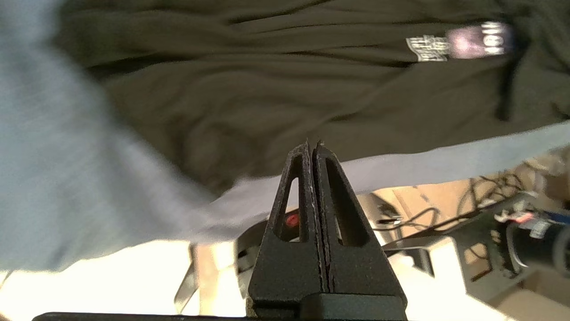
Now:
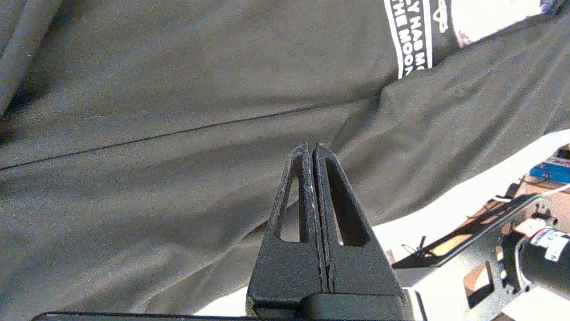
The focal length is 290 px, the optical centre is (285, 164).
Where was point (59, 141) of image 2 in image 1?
[256, 49]
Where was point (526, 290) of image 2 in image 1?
[520, 271]
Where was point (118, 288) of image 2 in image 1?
[262, 132]
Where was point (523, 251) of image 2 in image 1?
[513, 234]
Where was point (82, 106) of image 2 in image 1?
[267, 36]
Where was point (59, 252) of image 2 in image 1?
[244, 101]
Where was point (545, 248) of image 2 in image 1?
[529, 229]
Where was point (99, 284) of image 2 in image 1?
[255, 125]
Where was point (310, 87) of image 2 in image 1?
[366, 55]
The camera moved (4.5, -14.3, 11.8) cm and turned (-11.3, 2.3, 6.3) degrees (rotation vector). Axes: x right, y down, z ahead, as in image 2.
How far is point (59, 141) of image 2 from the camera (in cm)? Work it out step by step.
Same point in image 1: (256, 49)
Lens distortion: small
With the camera's turn undone = (256, 49) rotated by (11.3, -2.3, -6.3) degrees = (223, -19)
Shift in x = 223 - 59 = 164 px
Pixels from centre = 223 - 285 = -62 px
Depth = (focal length * move right - pixels from centre * move ahead) / shift = (290 * 4.5 - (-62) * 11.8) / 164 = (1305 - (-731.6)) / 164 = 2036.6 / 164 = 12.4 cm
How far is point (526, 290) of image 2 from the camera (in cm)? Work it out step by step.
Same point in image 1: (520, 271)
Lens distortion: small
With the camera's turn undone = (520, 271) rotated by (11.3, -2.3, -6.3) degrees = (499, 184)
Shift in y = 184 - 290 = -106 px
Pixels from centre = 184 - 164 = 20 px
Depth = (focal length * move down - pixels from centre * move ahead) / shift = (290 * (-14.3) - 20 * 11.8) / (-106) = (-4147 - 236) / (-106) = -4383 / (-106) = 41.3 cm
